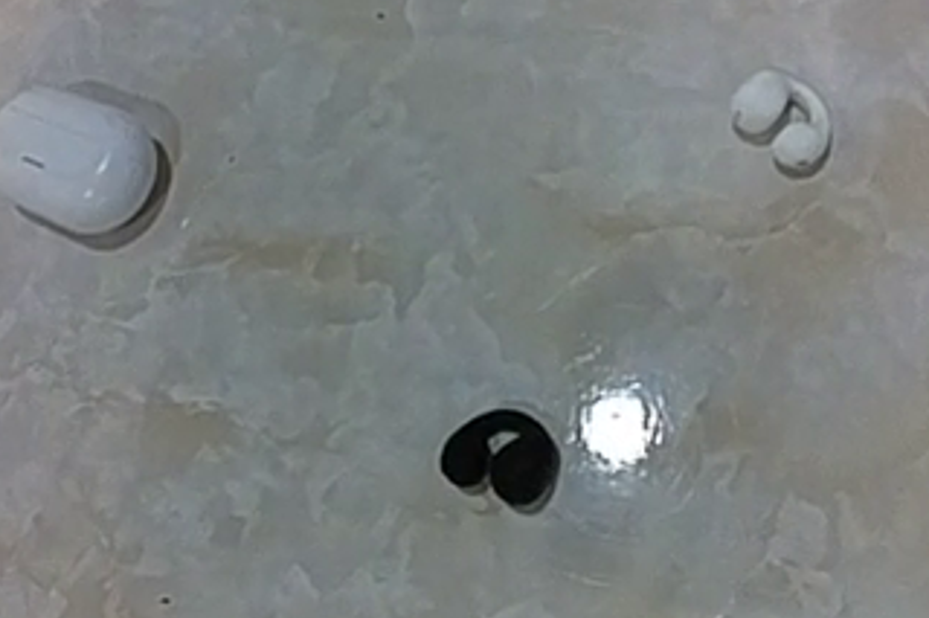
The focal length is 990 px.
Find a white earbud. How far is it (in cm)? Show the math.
Position in the image: (782, 108)
Endpoints: (744, 85), (826, 155)
Size in pixels = sqrt((826 - 744)**2 + (155 - 85)**2) = 108 px
Actual size ~ 2.8 cm
Distance from the camera = focal length * actual size / size in pixels = 990 * 2.8 / 108 = 25.7 cm
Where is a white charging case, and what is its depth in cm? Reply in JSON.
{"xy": [79, 163], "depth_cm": 27.4}
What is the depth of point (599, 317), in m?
0.250
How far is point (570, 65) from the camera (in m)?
0.276
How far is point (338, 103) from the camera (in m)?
0.287
